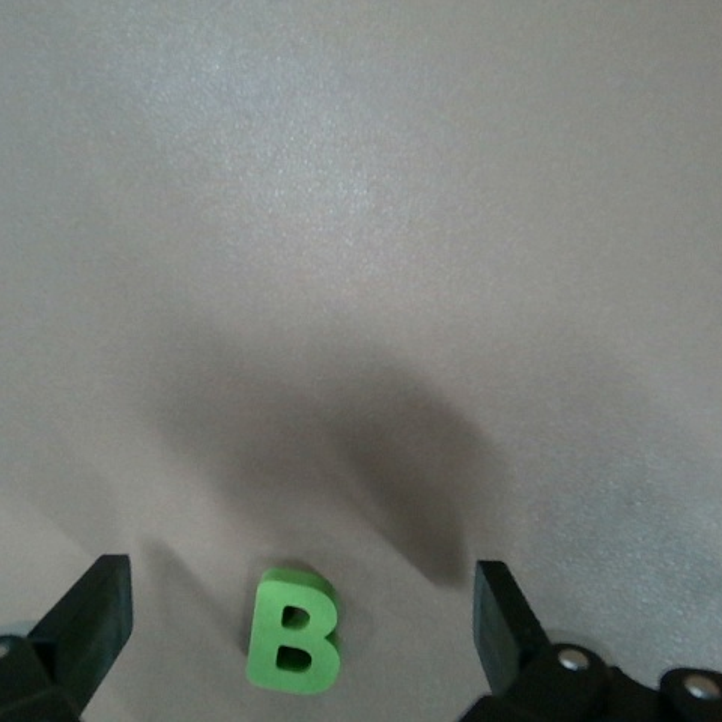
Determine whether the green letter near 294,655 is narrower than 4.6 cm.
Yes.

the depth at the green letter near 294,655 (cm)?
16 cm from the camera.

